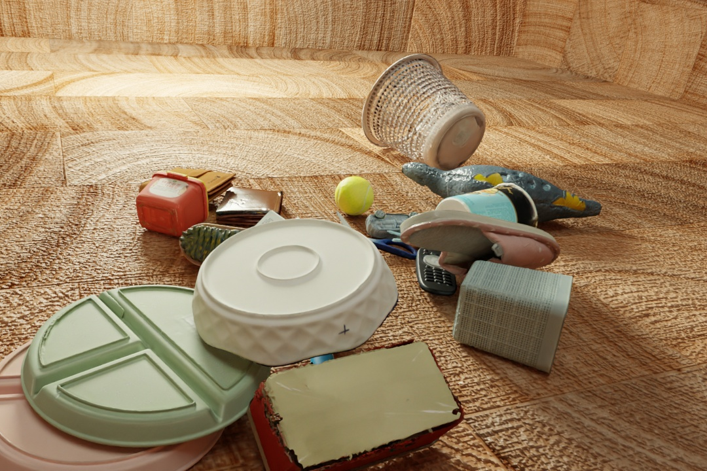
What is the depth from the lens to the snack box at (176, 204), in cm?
89.6
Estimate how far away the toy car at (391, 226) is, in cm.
94.1
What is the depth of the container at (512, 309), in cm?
68.9
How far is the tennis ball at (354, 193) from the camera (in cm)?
100.9
